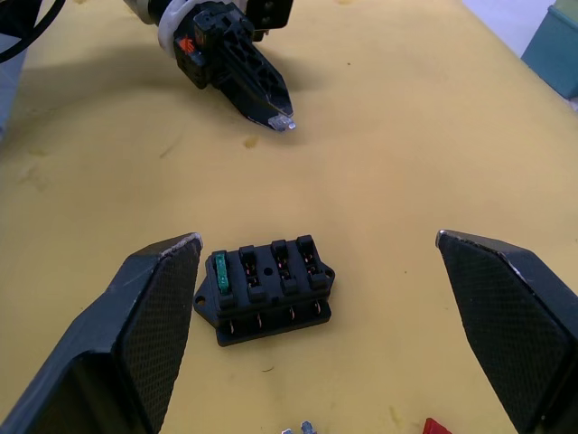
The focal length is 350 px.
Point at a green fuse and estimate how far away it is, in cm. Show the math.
Location: (222, 279)
Endpoints: (219, 254), (225, 294)
Apparent span = sqrt((225 - 219)**2 + (294 - 254)**2) = 40 px
Real span ~ 2.1 cm
Depth = focal length * real span / apparent span = 350 * 2.1 / 40 = 18.4 cm
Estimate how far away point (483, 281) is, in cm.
8.1
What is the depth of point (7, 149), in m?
0.250
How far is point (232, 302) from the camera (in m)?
0.172
